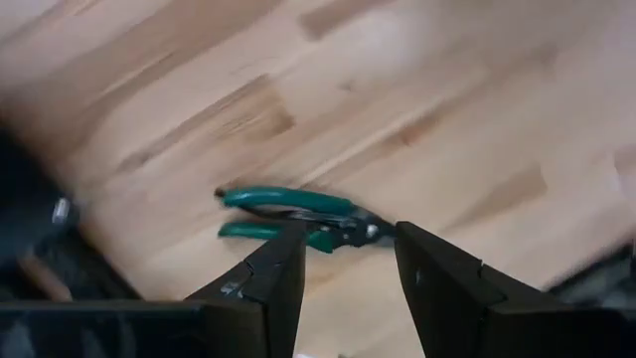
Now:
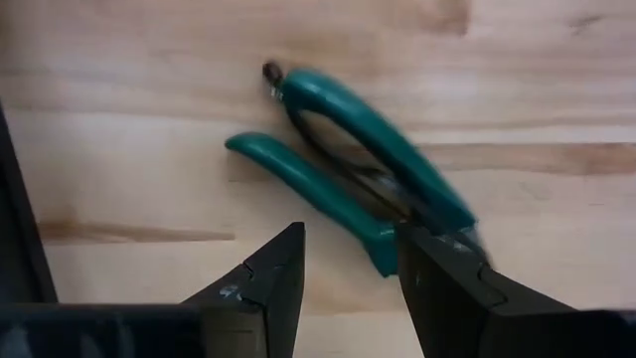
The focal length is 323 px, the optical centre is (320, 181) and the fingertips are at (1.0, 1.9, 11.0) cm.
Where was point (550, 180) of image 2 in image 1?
[388, 159]
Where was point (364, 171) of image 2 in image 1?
[287, 212]
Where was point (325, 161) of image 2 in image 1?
[268, 217]
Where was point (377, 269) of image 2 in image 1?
[319, 251]
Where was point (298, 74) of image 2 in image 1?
[229, 192]
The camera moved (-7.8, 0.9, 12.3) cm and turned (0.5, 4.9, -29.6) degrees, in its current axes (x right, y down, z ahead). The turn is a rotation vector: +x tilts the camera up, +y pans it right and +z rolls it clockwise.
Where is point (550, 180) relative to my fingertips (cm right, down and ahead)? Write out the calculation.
Same point in image 1: (388, 159)
Lens distortion: small
With the camera's turn undone = (388, 159) rotated by (-0.5, -4.9, 29.6) degrees = (362, 191)
Parallax in x = 362 - 550 = -188 px
Pixels from centre = 362 - 320 = 42 px
Depth = (focal length * move right - pixels from centre * move ahead) / parallax = (323 * (-7.8) - 42 * 12.3) / (-188) = (-2519.4 - 516.6) / (-188) = -3036 / (-188) = 16.1 cm
Right of the camera ~ 11.6 cm
Down from the camera ~ -0.1 cm
Offset = (right, down, depth) - fingertips = (11.6, -0.1, 16.1) - (1.0, 1.9, 11.0) = (10.6, -2.0, 5.1) cm
If I closed now, would that point be between the fingertips? no
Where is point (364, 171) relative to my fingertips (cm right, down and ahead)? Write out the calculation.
Same point in image 1: (287, 212)
Lens distortion: small
With the camera's turn undone = (287, 212) rotated by (-0.5, -4.9, 29.6) degrees = (248, 187)
Parallax in x = 248 - 364 = -116 px
Pixels from centre = 248 - 320 = -72 px
Depth = (focal length * move right - pixels from centre * move ahead) / parallax = (323 * (-7.8) - (-72) * 12.3) / (-116) = (-2519.4 - (-885.6)) / (-116) = -1633.8 / (-116) = 14.1 cm
Right of the camera = (x - centre x) * depth / focal length = (364 - 320) * 14.1 / 323 = 1.9 cm
Down from the camera = (y - centre y) * depth / focal length = (171 - 181) * 14.1 / 323 = -0.4 cm
Offset = (right, down, depth) - fingertips = (1.9, -0.4, 14.1) - (1.0, 1.9, 11.0) = (0.9, -2.3, 3.1) cm
If I closed now, would that point be between the fingertips? no
